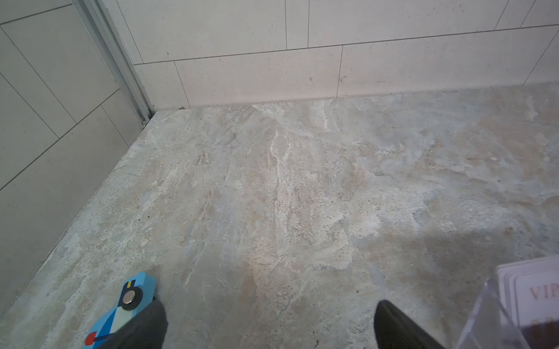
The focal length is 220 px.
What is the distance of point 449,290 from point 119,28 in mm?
572

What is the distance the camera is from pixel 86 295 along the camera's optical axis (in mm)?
189

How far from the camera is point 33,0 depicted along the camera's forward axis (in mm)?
285

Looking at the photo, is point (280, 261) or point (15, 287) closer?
point (280, 261)

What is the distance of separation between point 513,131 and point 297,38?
1.118 ft

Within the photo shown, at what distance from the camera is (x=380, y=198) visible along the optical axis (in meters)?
0.250

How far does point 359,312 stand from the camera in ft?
0.560

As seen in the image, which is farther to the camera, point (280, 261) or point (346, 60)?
point (346, 60)

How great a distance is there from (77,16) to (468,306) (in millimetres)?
597

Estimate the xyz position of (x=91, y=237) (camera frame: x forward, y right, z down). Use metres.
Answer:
(0.234, -0.215, 0.067)

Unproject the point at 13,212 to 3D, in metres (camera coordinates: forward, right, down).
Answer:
(0.241, -0.321, 0.041)

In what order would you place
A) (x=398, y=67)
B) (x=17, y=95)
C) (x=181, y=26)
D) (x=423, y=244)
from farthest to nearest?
(x=398, y=67) > (x=181, y=26) > (x=17, y=95) > (x=423, y=244)

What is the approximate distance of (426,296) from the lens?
176 millimetres

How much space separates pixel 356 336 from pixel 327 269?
51 mm

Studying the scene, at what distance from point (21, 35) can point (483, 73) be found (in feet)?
2.356

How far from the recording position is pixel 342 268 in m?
0.196

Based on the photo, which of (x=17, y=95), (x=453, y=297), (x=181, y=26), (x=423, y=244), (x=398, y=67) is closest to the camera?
(x=453, y=297)

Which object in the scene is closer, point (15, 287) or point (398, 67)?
point (15, 287)

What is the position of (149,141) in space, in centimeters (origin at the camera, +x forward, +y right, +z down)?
(36.1, -22.1, -5.1)

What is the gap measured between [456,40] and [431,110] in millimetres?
130

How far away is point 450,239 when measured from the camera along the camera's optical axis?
0.691ft

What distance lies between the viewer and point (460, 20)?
0.382 metres

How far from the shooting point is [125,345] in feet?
0.209
